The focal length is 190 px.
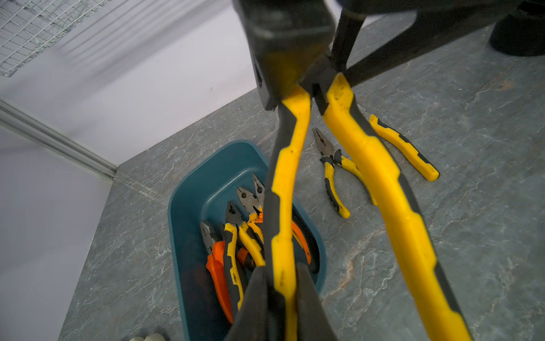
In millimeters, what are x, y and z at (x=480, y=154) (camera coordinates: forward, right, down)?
(231, 248, -15)

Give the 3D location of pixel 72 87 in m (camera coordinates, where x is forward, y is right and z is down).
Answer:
(0.431, -0.457, -0.169)

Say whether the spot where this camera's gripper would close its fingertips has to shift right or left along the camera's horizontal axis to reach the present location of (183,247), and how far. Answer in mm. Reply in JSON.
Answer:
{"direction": "left", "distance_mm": 125}

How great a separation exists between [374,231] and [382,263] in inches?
1.34

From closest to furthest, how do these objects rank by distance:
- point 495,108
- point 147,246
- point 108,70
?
point 495,108, point 147,246, point 108,70

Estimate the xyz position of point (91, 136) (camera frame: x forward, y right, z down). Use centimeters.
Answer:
(51.5, -49.5, -7.9)

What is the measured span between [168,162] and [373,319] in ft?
1.60

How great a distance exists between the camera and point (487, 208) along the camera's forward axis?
20.4 cm

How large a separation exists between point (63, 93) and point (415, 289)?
676 mm

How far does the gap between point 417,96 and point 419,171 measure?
13.3 cm

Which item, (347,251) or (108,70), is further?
(108,70)

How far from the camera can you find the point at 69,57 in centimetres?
39.4

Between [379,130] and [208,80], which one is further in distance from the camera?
[208,80]

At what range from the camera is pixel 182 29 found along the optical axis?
1.320 ft

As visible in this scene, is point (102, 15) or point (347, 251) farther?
point (102, 15)

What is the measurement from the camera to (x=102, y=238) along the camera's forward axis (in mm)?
428

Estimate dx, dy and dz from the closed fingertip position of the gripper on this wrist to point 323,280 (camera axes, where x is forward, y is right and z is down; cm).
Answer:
(7.5, 4.3, 4.3)

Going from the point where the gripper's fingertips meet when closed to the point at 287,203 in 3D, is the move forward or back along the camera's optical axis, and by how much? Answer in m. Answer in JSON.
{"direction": "back", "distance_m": 0.022}

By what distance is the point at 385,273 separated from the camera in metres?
0.21

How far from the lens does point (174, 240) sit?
0.26 meters

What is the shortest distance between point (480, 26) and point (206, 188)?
34.4 centimetres

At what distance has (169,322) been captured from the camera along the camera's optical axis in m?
0.27

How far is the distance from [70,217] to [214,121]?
40.2 centimetres

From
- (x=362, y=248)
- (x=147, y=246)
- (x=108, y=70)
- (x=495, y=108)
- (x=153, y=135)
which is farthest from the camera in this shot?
(x=153, y=135)

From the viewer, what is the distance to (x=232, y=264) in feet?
0.72

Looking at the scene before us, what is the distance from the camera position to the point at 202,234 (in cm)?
30.1

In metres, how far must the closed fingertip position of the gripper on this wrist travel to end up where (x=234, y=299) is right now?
0.13
